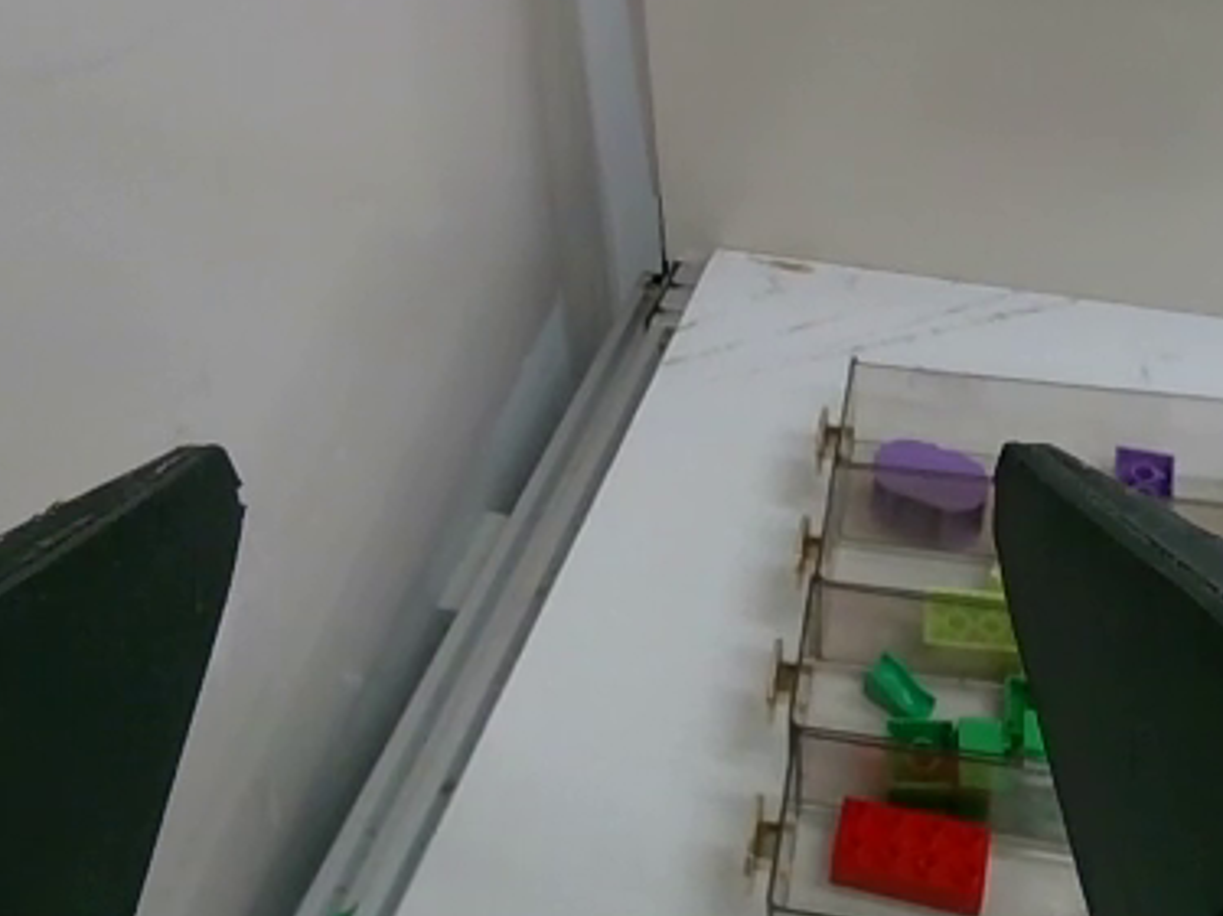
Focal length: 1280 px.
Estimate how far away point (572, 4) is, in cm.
90.0
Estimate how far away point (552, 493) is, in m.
0.778
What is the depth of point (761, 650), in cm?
64.3
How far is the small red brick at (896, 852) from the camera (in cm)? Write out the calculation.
Real span ≈ 6.3 cm
Opposite edges: (837, 840), (987, 872)
Span in the image = √((987 - 837)² + (872 - 840)²) = 153 px
Distance = focal length × real span / span in the image = 1280 × 6.3 / 153 = 52.7 cm
